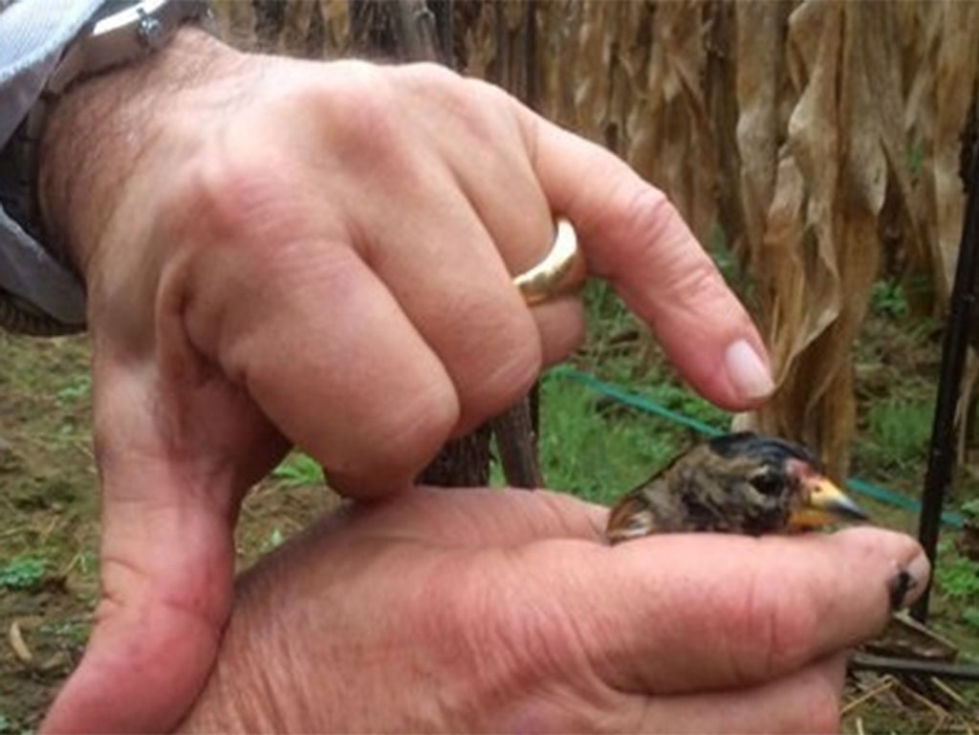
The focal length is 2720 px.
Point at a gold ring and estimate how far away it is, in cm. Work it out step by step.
Position in the image: (555, 269)
Edge pixels: (529, 304), (576, 235)
Size in pixels = sqrt((576 - 529)^2 + (304 - 235)^2) = 83 px
True size: about 1.9 cm
Depth = focal length * true size / size in pixels = 2720 * 1.9 / 83 = 62.3 cm
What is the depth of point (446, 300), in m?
0.587
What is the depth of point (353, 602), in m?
0.607
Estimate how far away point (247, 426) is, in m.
0.611
